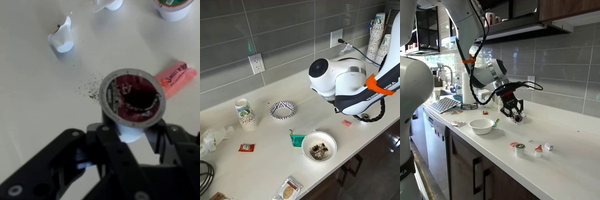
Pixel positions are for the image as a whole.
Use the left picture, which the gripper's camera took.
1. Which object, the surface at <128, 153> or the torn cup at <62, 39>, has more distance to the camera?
the torn cup at <62, 39>
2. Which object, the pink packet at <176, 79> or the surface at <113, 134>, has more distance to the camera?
the pink packet at <176, 79>
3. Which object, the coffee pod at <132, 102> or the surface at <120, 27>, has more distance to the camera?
the surface at <120, 27>
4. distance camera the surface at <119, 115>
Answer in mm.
approx. 142 millimeters
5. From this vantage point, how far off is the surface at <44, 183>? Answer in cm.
approx. 8.3 centimeters
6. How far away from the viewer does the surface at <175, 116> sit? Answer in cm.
approx. 26.0 centimeters
